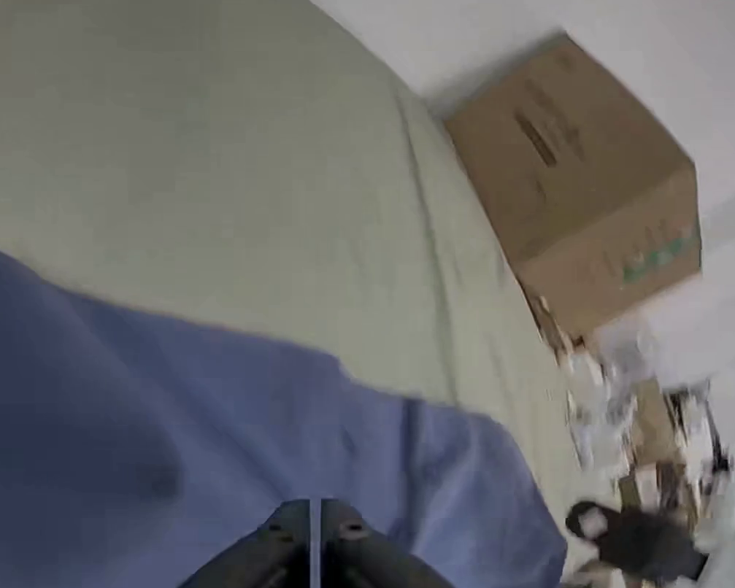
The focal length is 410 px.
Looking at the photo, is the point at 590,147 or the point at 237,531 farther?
the point at 590,147

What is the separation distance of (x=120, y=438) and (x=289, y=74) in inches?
18.87

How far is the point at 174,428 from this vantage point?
16.2cm

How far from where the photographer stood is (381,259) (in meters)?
0.406

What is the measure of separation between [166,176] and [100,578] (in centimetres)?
22.6

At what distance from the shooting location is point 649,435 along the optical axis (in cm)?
140.1

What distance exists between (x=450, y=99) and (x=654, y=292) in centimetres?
84.1

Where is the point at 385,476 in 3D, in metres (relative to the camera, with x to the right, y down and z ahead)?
(0.014, 0.118, 0.253)

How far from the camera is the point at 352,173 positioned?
0.457m

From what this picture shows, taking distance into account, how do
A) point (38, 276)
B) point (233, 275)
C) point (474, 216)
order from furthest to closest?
point (474, 216)
point (233, 275)
point (38, 276)

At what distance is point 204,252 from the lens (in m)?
0.233

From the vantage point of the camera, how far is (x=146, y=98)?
0.256m

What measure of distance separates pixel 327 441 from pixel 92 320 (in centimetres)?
14.4

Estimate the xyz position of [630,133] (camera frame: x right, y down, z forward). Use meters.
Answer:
(0.617, -0.381, 0.809)

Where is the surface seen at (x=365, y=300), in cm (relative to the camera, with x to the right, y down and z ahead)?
(-0.2, 0.6, 34.7)

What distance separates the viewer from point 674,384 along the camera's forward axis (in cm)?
222.9

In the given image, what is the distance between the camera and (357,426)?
0.840 feet

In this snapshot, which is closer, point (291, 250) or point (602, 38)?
point (291, 250)

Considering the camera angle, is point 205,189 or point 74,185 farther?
point 205,189

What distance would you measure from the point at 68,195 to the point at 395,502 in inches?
10.46

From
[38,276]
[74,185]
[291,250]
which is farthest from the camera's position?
[291,250]

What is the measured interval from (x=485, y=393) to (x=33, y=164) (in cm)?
46.6

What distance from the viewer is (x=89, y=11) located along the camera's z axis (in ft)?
0.819
